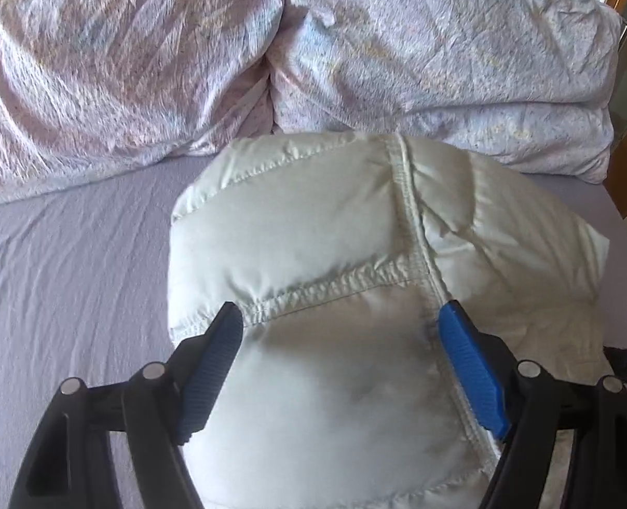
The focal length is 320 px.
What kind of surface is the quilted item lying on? A bed with a light purple sheet
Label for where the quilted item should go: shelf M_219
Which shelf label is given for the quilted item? The quilted item should go to shelf M_219.
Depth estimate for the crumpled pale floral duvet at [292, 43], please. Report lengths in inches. 11.8
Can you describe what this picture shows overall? A pale, padded garment or similar quilted item lies on a light purple sheet, with fluffy pastel bedding behind it. Two dark gripper fingers with blue pads reach in from the bottom of the view.
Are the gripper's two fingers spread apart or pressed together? The two fingers are spread apart.
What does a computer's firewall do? Filters network traffic to block unwanted connections
